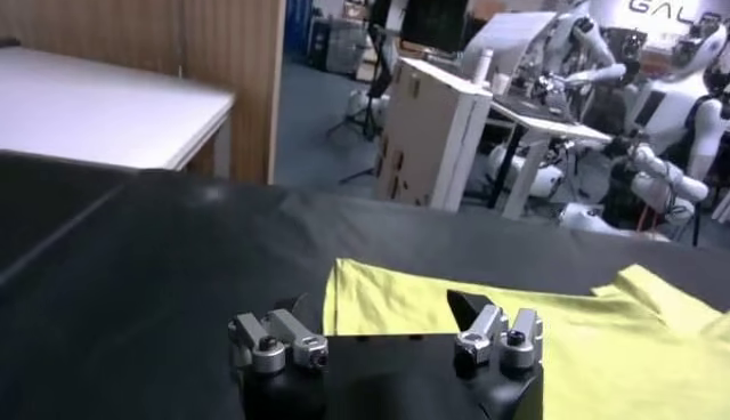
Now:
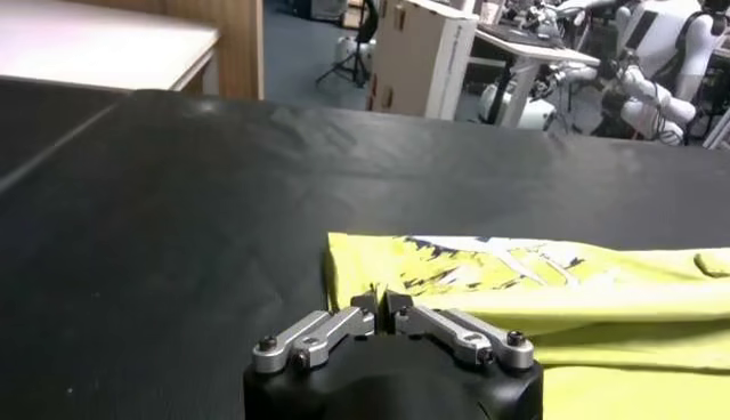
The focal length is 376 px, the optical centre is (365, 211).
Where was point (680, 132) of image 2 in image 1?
[692, 209]
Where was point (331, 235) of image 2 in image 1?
hidden
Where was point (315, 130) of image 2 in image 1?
[327, 226]
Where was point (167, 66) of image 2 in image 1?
[178, 137]
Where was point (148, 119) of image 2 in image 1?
[149, 208]
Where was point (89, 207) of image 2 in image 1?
[62, 336]
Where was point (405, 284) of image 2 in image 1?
out of view
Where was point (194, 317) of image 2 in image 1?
out of view
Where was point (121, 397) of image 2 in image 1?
out of view
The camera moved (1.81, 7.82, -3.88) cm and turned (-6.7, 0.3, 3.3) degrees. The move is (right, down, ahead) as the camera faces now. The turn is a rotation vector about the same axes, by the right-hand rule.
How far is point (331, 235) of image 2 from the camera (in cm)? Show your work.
Same point in image 1: hidden, so can't triangulate
Depth by eye ≈ 32.5 cm
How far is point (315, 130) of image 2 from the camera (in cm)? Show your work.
Same point in image 1: (327, 226)
Lens distortion: small
Corrected for the turn = (327, 226) rotated by (6.7, -0.3, -3.3) degrees = (325, 184)
Disparity in y = 184 - 130 = 54 px
Pixels from centre = 184 - 211 = -27 px
Depth = (focal length × move down - pixels from centre × move ahead) / disparity = (376 × 7.82 - (-27) × (-3.88)) / 54 = (2940.32 - 104.76) / 54 = 2835.56 / 54 = 52.5 cm
